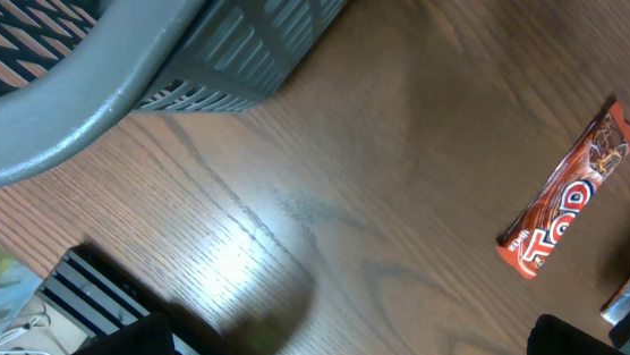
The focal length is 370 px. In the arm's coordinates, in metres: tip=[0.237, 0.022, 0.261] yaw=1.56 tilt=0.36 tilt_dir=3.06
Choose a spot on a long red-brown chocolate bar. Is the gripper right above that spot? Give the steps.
Long red-brown chocolate bar: pixel (607, 141)
Going straight down, the gripper lands at: (341, 210)
Offset right in the image ≈ 0.255 m
Offset up in the image ≈ 0.073 m
Image right, in the arm's axes = (cos(yaw), sin(yaw)) = (cos(1.56), sin(1.56)) = (0.011, 1.000)
Image up, in the arm's axes = (-sin(yaw), cos(yaw)) = (-1.000, 0.011)
Move = offset right × image right + offset up × image up = 0.255 × (0.011, 1.000) + 0.073 × (-1.000, 0.011) = (-0.070, 0.256) m
Goal = tip + move = (0.237, 0.022) + (-0.070, 0.256) = (0.167, 0.278) m
Length of the move = √((-0.070)² + 0.256²) = 0.265 m
Lined up (within 0.02 m)? 0.265 ≥ 0.02, so no
